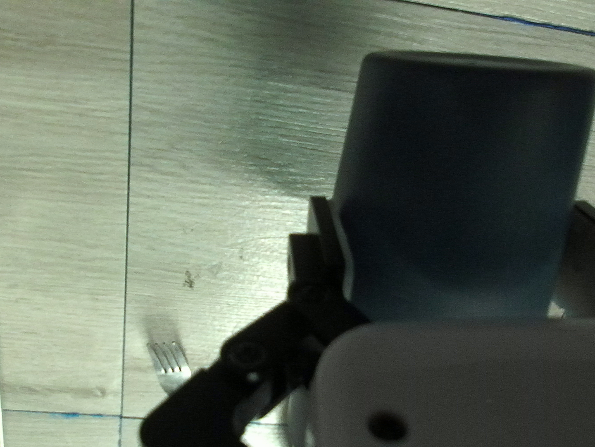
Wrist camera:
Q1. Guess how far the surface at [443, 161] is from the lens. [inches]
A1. 5.0 in.

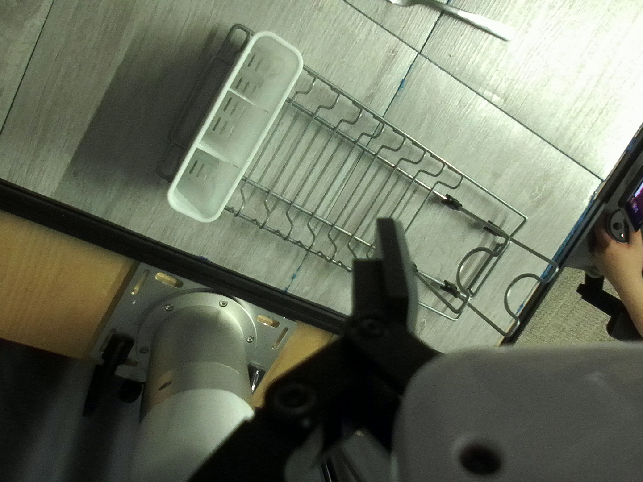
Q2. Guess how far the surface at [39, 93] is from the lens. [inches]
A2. 17.0 in.

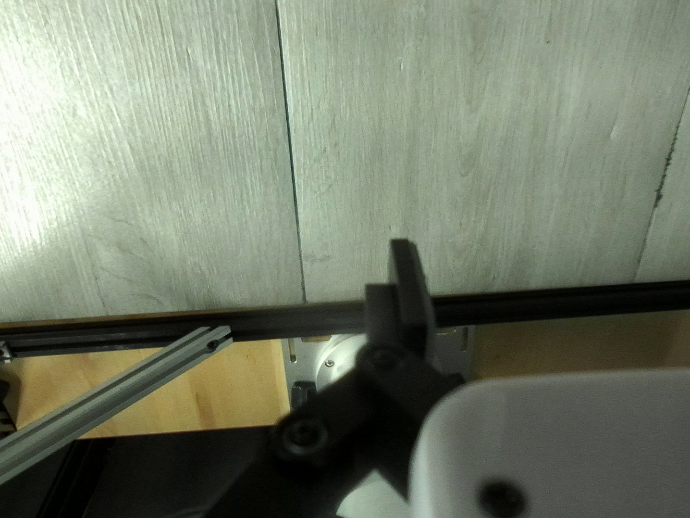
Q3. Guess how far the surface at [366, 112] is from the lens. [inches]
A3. 15.4 in.

